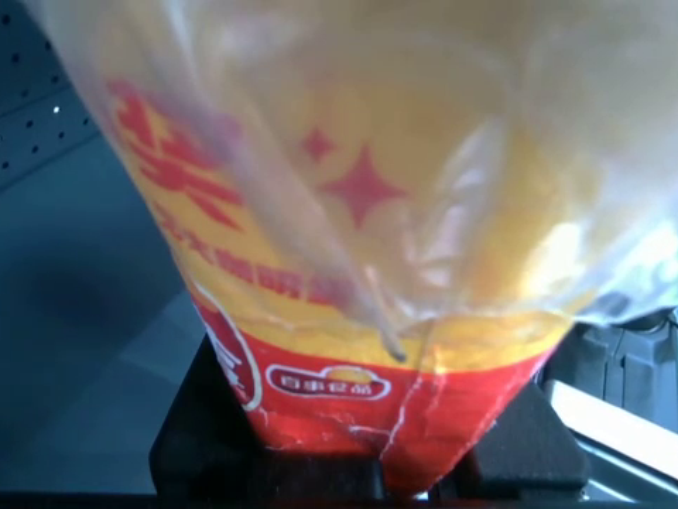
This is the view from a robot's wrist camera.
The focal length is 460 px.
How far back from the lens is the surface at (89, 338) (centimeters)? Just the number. 27.2
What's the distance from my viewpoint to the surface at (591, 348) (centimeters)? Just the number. 50.9
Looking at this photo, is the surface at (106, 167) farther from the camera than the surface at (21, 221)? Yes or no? Yes.
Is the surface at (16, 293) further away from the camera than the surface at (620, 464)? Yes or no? No.
